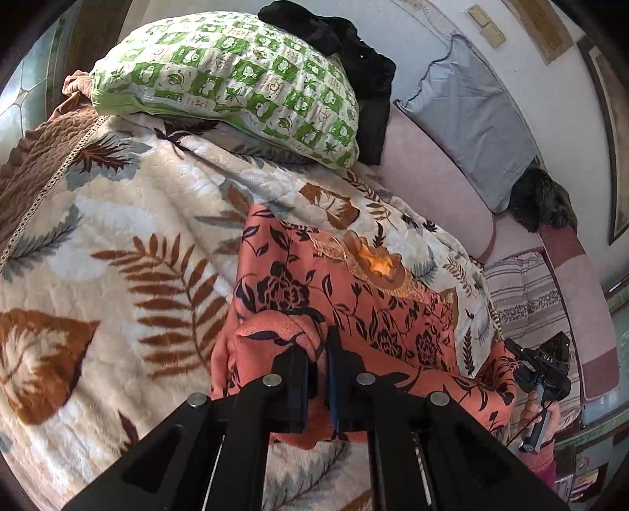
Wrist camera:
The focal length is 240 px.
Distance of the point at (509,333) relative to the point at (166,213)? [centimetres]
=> 105.8 centimetres.
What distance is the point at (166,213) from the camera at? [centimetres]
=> 23.1 centimetres.
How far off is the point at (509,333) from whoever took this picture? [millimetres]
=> 670 millimetres.
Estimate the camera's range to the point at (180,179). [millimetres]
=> 269 millimetres.
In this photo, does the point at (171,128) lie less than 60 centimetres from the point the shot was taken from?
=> Yes.
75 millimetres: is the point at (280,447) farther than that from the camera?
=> Yes.
